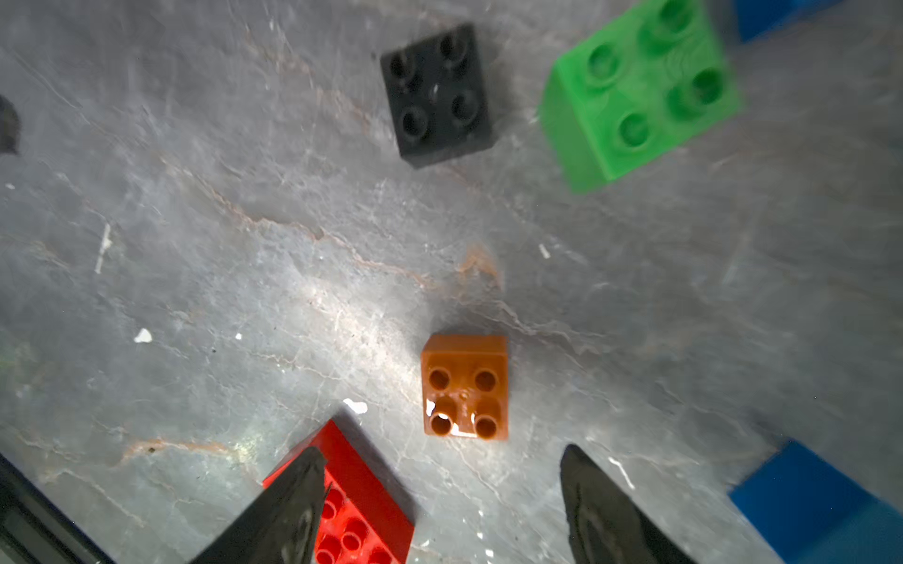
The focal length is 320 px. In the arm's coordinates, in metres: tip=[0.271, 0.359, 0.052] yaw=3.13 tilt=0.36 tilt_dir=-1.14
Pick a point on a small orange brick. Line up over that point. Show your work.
Small orange brick: at (463, 385)
Where the gripper would land: (453, 422)
Gap right in the image ~ 0.004 m
Gap up in the image ~ 0.013 m
Image right, in the arm's axes = (cos(yaw), sin(yaw)) = (cos(3.13), sin(3.13)) = (-1.000, 0.012)
Image up, in the arm's axes = (-sin(yaw), cos(yaw)) = (-0.012, -1.000)
Move = gap right * image right + gap up * image up = 0.004 * (-1.000, 0.012) + 0.013 * (-0.012, -1.000) = (-0.004, -0.013) m
New position = tip + move = (0.271, 0.359) + (-0.004, -0.013) = (0.267, 0.346) m
Length of the move = sqrt((-0.004)**2 + (-0.013)**2) = 0.014 m
Lined up already (within 0.02 m)? 0.014 < 0.02, so yes
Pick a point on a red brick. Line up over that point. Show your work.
Red brick: at (361, 513)
Where the gripper would land: (453, 422)
Gap right in the image ~ -0.038 m
Gap up in the image ~ -0.044 m
Image right, in the arm's axes = (cos(yaw), sin(yaw)) = (cos(3.13), sin(3.13)) = (-1.000, 0.012)
Image up, in the arm's axes = (-sin(yaw), cos(yaw)) = (-0.012, -1.000)
Move = gap right * image right + gap up * image up = -0.038 * (-1.000, 0.012) + (-0.044) * (-0.012, -1.000) = (0.039, 0.044) m
New position = tip + move = (0.271, 0.359) + (0.039, 0.044) = (0.310, 0.403) m
Length of the move = sqrt(0.039**2 + 0.044**2) = 0.059 m
Lined up already (within 0.02 m)? 0.059 >= 0.02, so no
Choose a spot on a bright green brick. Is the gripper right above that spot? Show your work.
Bright green brick: at (640, 92)
Where the gripper would land: (453, 422)
Gap right in the image ~ 0.046 m
Gap up in the image ~ 0.095 m
Image right, in the arm's axes = (cos(yaw), sin(yaw)) = (cos(3.13), sin(3.13)) = (-1.000, 0.012)
Image up, in the arm's axes = (-sin(yaw), cos(yaw)) = (-0.012, -1.000)
Move = gap right * image right + gap up * image up = 0.046 * (-1.000, 0.012) + 0.095 * (-0.012, -1.000) = (-0.047, -0.094) m
New position = tip + move = (0.271, 0.359) + (-0.047, -0.094) = (0.224, 0.265) m
Length of the move = sqrt((-0.047)**2 + (-0.094)**2) = 0.105 m
Lined up (within 0.02 m)? 0.105 >= 0.02, so no
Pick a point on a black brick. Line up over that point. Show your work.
Black brick: at (438, 92)
Where the gripper would land: (453, 422)
Gap right in the image ~ -0.006 m
Gap up in the image ~ 0.105 m
Image right, in the arm's axes = (cos(yaw), sin(yaw)) = (cos(3.13), sin(3.13)) = (-1.000, 0.012)
Image up, in the arm's axes = (-sin(yaw), cos(yaw)) = (-0.012, -1.000)
Move = gap right * image right + gap up * image up = -0.006 * (-1.000, 0.012) + 0.105 * (-0.012, -1.000) = (0.005, -0.105) m
New position = tip + move = (0.271, 0.359) + (0.005, -0.105) = (0.276, 0.254) m
Length of the move = sqrt(0.005**2 + (-0.105)**2) = 0.105 m
Lined up already (within 0.02 m)? 0.105 >= 0.02, so no
